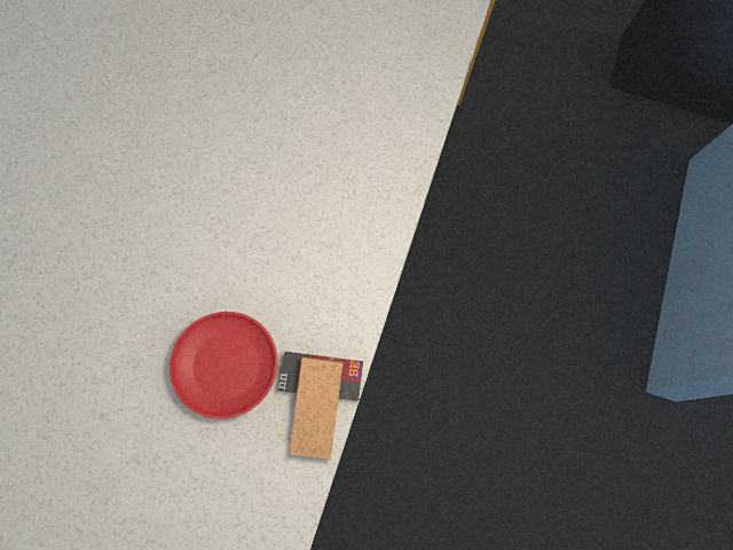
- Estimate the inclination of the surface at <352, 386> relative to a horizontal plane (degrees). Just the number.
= 0
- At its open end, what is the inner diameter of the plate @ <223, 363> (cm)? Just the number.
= 13.8
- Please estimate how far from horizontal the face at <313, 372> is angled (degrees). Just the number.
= 12
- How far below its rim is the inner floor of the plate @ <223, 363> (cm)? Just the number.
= 1.8
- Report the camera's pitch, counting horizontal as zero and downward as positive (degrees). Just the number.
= 73
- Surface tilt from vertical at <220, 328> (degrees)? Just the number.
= 67
